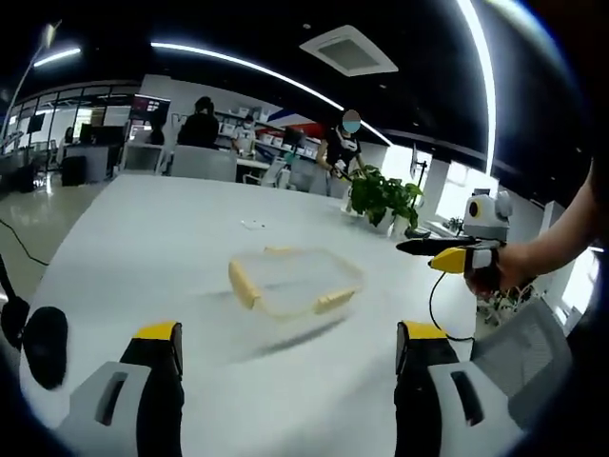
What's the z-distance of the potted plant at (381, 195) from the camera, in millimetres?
786mm
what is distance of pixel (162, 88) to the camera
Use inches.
122.3in
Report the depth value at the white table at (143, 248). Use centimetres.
28.8cm
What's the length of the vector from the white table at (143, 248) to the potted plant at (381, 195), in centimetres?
82.2cm
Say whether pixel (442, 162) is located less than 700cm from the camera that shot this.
Yep
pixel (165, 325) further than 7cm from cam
Yep
